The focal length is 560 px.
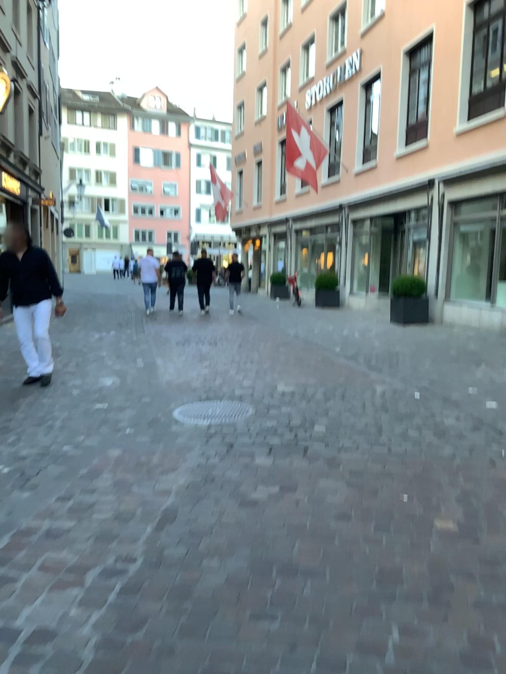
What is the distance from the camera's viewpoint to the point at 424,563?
240 centimetres

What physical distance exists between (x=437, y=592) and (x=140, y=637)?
3.74ft

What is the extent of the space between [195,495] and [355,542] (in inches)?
37.2

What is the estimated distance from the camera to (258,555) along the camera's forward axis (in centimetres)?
243

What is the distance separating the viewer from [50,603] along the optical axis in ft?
6.77

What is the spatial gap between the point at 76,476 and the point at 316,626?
6.23 feet

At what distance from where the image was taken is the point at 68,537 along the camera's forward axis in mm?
2586

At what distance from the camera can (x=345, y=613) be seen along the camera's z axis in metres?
2.03

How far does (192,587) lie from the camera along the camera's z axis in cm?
218

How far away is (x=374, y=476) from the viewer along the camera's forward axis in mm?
3441

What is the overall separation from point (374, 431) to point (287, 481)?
1373 millimetres

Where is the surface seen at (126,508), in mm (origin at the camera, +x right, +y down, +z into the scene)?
(-649, 924, 2906)

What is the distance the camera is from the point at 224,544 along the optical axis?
2.52 m

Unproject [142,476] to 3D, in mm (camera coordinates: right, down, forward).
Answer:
(-656, 879, 3359)

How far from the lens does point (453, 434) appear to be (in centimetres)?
441

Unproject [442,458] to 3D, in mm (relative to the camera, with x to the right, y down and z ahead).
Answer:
(1303, 878, 3836)
